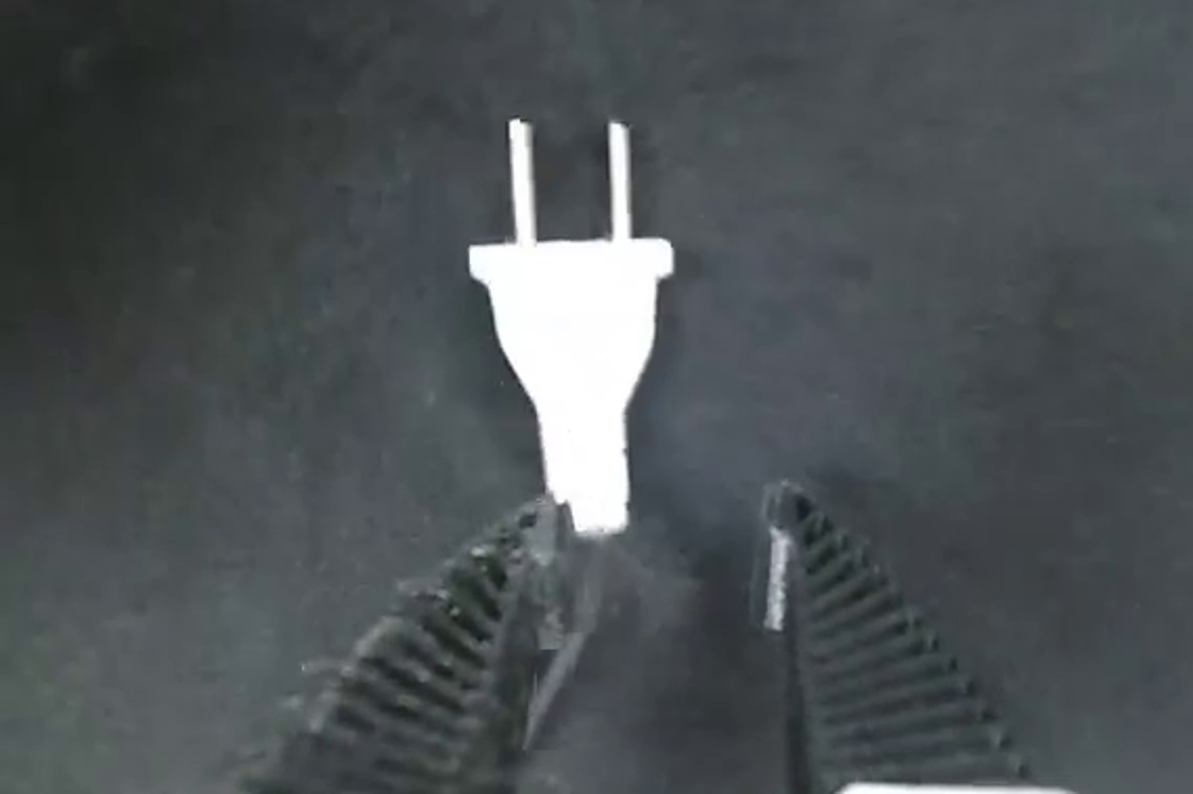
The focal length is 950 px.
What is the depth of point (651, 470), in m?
0.139
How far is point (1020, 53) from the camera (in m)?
0.129
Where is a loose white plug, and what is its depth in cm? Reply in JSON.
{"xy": [571, 313], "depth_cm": 11.5}
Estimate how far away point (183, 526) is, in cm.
13.3
